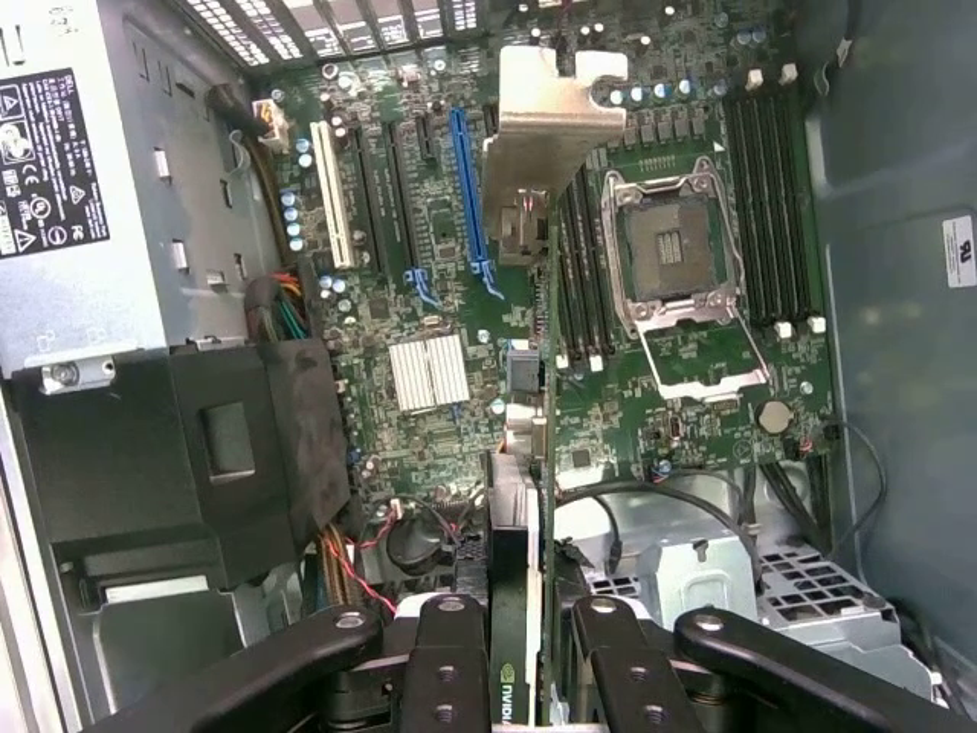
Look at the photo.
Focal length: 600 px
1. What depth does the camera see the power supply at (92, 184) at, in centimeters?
Depth: 22.6 cm.
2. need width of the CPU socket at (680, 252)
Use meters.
Just about 0.079 m.
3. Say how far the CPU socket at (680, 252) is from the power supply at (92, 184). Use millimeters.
302 mm
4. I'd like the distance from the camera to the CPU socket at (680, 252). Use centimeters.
Maybe 36.6 cm.
